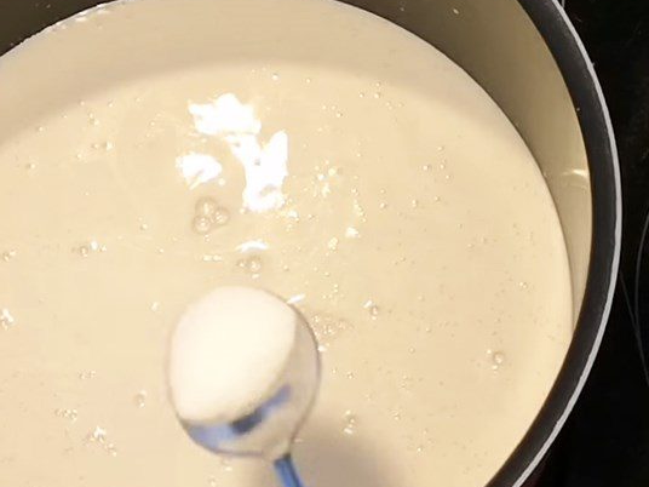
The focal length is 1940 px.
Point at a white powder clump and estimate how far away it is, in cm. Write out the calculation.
Location: (229, 353)
Edges: (181, 418), (273, 294)
Size in the image = sqrt((273 - 181)^2 + (418 - 294)^2) = 154 px
True size ≈ 3.0 cm
Depth = focal length * true size / size in the image = 1940 * 3.0 / 154 = 37.8 cm
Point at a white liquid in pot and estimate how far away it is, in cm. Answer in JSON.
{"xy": [150, 228], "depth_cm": 48.5}
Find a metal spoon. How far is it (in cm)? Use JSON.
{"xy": [276, 439], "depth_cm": 39.2}
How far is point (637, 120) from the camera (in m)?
0.44
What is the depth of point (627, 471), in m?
0.42
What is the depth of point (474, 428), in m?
0.45
